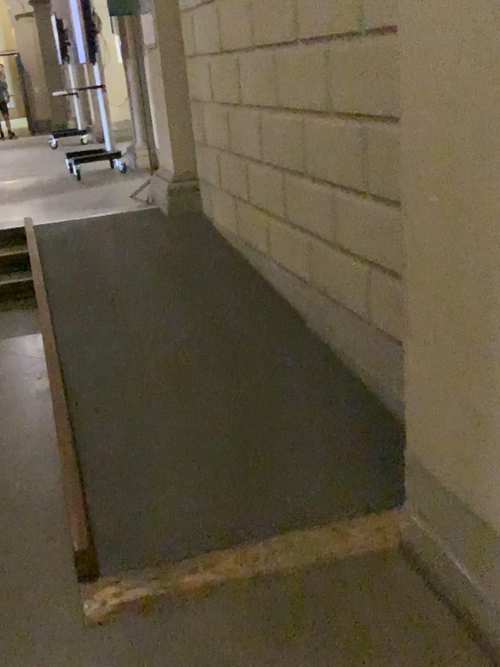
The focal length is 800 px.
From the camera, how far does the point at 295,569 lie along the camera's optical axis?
2.33m

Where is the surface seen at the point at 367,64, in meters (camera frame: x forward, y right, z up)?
(2.78, 0.40, 0.92)

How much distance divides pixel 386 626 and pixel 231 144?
3274mm

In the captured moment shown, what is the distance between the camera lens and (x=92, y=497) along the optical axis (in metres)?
2.71

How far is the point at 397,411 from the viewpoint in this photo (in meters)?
3.03

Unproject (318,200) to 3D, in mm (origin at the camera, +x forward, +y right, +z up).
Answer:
(3536, 299, 582)

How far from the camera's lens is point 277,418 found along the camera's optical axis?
123 inches

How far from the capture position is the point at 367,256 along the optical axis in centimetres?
315

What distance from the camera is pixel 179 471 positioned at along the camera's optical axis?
2.84m

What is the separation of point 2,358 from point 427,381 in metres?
2.92

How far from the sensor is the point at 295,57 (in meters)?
3.46

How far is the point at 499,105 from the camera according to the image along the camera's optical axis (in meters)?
1.57

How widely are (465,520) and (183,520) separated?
96 centimetres

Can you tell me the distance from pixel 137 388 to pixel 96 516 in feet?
2.89

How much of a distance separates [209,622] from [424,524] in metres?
0.65

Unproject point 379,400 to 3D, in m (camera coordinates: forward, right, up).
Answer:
(3.17, 0.51, -0.26)

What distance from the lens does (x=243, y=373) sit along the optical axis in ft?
11.5
